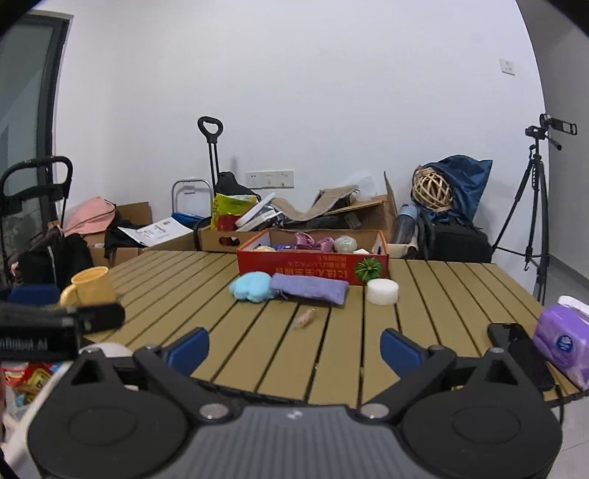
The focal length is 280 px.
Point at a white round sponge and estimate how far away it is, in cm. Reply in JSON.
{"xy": [383, 291], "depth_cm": 46.1}
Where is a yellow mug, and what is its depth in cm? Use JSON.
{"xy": [90, 286], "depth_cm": 43.4}
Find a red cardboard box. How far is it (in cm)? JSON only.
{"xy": [313, 263], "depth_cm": 55.2}
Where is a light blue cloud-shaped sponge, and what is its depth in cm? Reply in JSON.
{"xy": [251, 287], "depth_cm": 49.8}
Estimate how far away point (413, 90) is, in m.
0.987
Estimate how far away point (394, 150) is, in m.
1.110
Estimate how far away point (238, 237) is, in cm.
78.0
